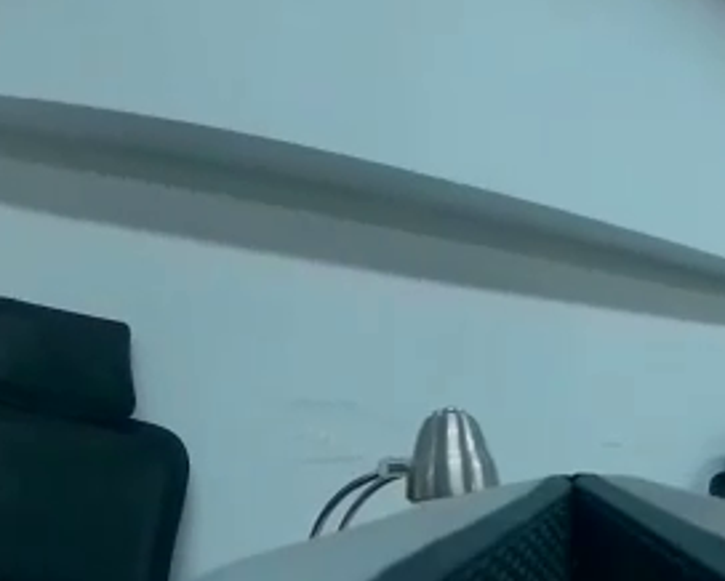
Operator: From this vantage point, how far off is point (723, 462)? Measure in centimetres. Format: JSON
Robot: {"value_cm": 76.9}
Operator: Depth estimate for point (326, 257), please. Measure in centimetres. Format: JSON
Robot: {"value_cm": 82.1}
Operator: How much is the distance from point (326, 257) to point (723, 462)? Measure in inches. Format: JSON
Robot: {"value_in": 46.8}
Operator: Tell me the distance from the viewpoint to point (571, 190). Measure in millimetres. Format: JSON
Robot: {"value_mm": 717}
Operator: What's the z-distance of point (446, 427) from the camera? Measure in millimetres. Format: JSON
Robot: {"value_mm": 243}
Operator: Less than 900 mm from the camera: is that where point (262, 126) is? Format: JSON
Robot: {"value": true}
